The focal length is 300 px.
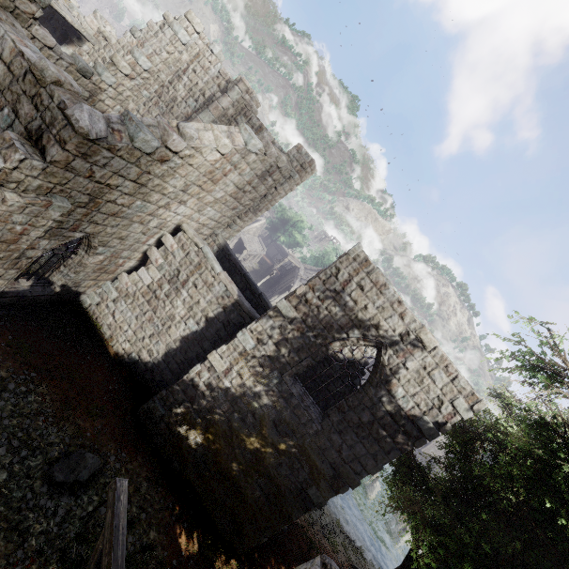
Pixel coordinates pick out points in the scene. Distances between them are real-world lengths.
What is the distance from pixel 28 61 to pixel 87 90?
10.2 metres

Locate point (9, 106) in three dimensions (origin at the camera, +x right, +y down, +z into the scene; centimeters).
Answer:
(-631, -409, 674)

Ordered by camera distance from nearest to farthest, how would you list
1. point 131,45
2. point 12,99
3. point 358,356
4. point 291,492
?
point 12,99 < point 291,492 < point 358,356 < point 131,45

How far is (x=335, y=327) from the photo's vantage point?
31.7 feet

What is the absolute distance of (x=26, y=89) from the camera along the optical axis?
664cm

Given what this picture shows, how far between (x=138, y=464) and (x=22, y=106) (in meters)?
10.6

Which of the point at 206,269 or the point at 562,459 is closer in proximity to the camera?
the point at 562,459

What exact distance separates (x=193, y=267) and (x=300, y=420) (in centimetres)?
686

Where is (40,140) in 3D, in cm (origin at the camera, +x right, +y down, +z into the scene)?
(-541, -320, 654)

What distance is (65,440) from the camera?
28.6ft

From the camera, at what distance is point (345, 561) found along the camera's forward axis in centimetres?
1651

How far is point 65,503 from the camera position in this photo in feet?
25.5

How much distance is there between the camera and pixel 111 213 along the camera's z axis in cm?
926

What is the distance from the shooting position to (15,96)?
22.0 feet

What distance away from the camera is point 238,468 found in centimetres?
1029

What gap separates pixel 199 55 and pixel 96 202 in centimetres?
1271

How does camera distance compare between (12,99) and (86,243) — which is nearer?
(12,99)

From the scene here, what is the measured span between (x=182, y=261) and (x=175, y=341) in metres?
3.22

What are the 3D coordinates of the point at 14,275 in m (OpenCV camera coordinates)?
(-8.10, -0.27, 8.90)

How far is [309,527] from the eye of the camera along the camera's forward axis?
15.7 metres

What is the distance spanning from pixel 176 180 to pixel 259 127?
7560mm

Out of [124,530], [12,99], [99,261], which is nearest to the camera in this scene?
[124,530]

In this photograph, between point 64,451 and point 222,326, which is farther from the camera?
point 222,326
